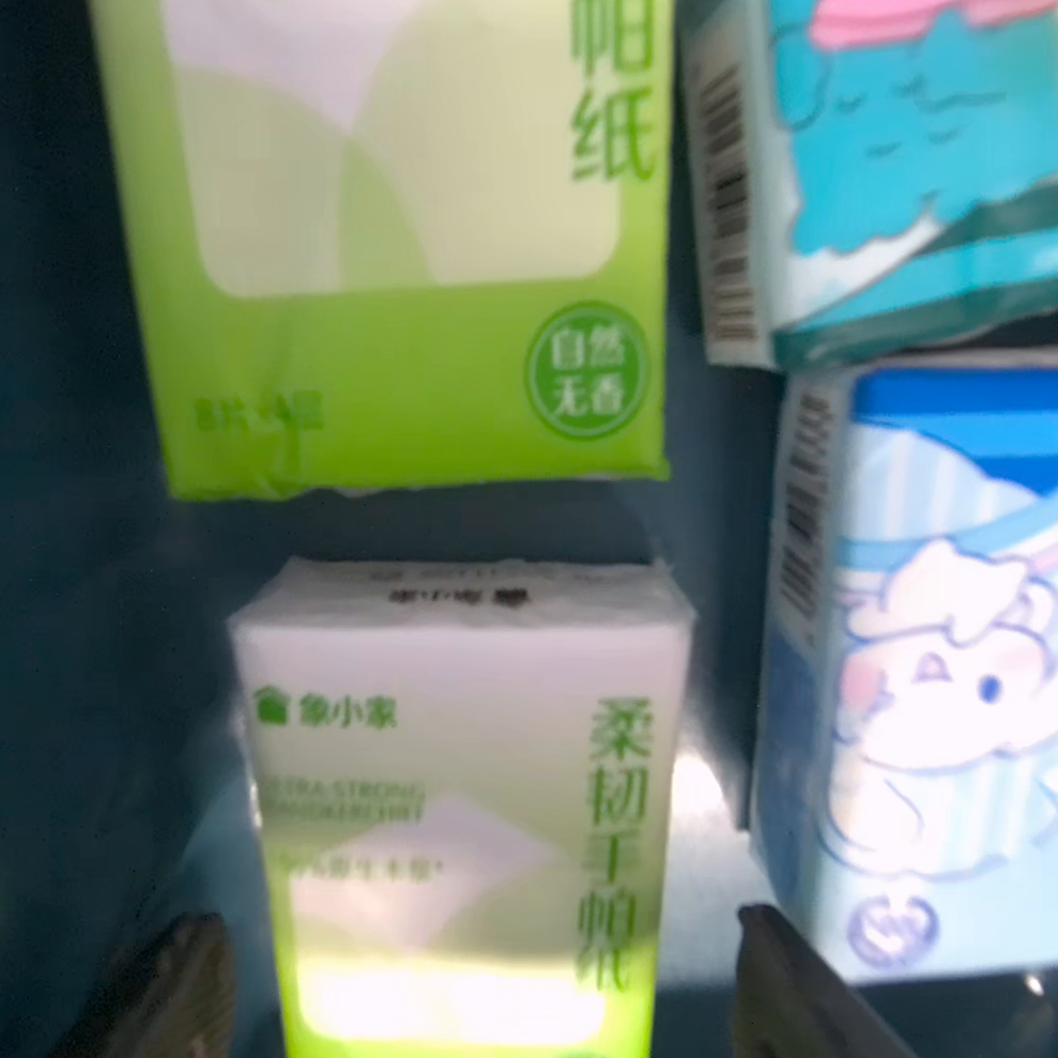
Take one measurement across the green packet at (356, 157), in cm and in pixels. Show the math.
Physical size ≈ 5.1 cm
Edges: (115, 157), (669, 157)
Size in pixels = 669 − 115 = 554 px
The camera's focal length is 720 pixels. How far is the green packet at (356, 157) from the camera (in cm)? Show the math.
Distance = focal length × physical size / size in pixels = 720 × 5.1 / 554 = 6.6 cm
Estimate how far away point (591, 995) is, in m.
0.092
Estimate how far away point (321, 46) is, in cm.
6.3
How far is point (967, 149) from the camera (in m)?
0.064
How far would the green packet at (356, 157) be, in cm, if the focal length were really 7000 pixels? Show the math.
Distance = focal length × physical size / size in pixels = 7000 × 5.1 / 554 = 64.4 cm
